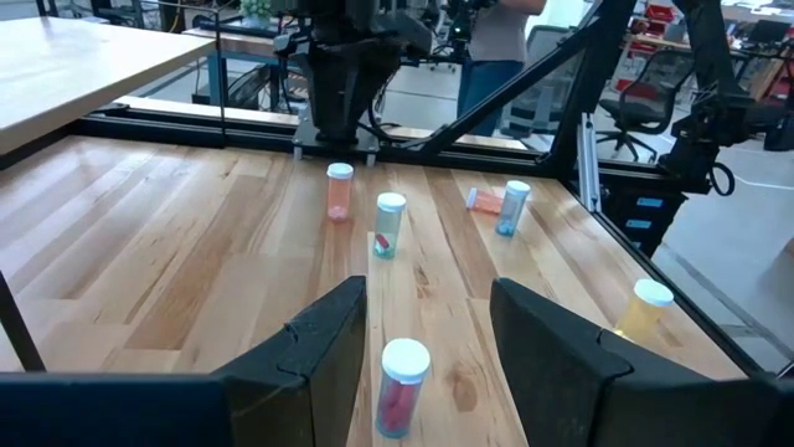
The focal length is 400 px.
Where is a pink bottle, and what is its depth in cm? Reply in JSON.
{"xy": [401, 383], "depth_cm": 21.6}
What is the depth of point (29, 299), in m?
0.294
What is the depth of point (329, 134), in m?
0.589
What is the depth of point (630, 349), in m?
0.067
